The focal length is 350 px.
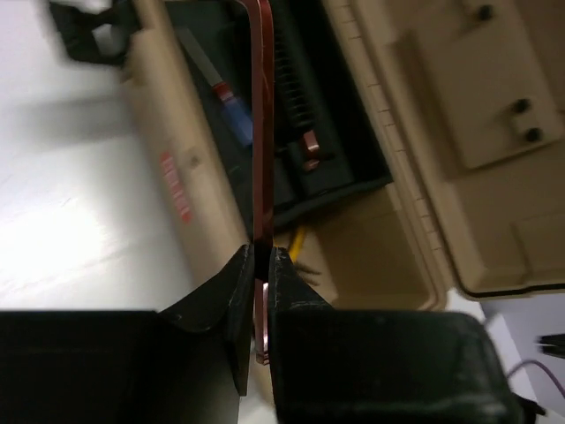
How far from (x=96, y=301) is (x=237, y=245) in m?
0.19

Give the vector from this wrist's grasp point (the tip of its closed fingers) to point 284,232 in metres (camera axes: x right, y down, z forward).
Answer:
(0.018, 0.007, 0.333)

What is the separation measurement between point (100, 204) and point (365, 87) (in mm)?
321

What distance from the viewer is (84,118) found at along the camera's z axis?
1.262ft

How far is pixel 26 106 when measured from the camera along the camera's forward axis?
357mm

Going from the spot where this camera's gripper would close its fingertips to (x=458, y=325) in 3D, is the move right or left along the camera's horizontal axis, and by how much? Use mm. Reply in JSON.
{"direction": "right", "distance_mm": 23}

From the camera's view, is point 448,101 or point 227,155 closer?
point 227,155

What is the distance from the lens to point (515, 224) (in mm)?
359

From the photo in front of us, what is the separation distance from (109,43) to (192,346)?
30.4cm

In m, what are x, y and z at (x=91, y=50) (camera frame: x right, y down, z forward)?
(-0.143, -0.127, 0.265)

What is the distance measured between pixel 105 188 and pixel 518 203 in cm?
43.8

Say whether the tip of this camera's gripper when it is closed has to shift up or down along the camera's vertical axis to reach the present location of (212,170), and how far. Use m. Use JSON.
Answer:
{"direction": "up", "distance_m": 0.051}

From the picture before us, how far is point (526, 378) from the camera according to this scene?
75.5cm

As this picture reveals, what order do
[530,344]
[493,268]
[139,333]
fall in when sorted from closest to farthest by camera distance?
[139,333] < [493,268] < [530,344]

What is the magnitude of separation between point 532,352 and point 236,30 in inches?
33.69

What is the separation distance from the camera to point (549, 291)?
12.71 inches

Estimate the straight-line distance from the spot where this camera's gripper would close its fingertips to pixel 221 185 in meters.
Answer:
0.13

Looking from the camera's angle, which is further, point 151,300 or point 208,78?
point 151,300

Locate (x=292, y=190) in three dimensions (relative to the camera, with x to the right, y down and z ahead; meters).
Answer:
(0.017, -0.026, 0.355)

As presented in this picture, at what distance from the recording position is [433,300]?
0.38 metres

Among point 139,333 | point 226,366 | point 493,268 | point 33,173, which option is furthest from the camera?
point 493,268

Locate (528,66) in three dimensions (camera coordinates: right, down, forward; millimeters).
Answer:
(225, -132, 305)

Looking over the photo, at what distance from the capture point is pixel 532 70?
0.996ft

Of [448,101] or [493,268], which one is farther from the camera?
[493,268]

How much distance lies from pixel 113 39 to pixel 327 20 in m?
0.23

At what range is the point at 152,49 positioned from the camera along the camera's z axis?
0.848 feet

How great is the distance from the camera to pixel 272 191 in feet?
0.46
